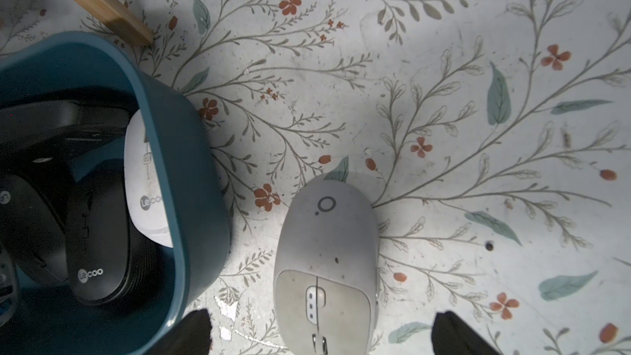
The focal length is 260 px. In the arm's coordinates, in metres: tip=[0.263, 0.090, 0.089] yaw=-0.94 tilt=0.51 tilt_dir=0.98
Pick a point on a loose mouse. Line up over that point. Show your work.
Loose mouse: at (326, 255)
Going straight down, the gripper lands at: (341, 281)
Gap right in the image ≈ -0.009 m
Gap up in the image ≈ 0.011 m
Image right, in the arm's axes = (cos(yaw), sin(yaw)) = (cos(-0.94), sin(-0.94)) = (0.590, -0.808)
Image up, in the arm's axes = (-sin(yaw), cos(yaw)) = (0.808, 0.590)
Move = gap right × image right + gap up × image up = -0.009 × (0.590, -0.808) + 0.011 × (0.808, 0.590) = (0.004, 0.014) m
Goal = tip + move = (0.263, 0.090) + (0.004, 0.014) = (0.267, 0.104) m
Distance to move = √(0.004² + 0.014²) = 0.015 m
Lined up already (within 0.02 m)? 0.015 < 0.02, so yes
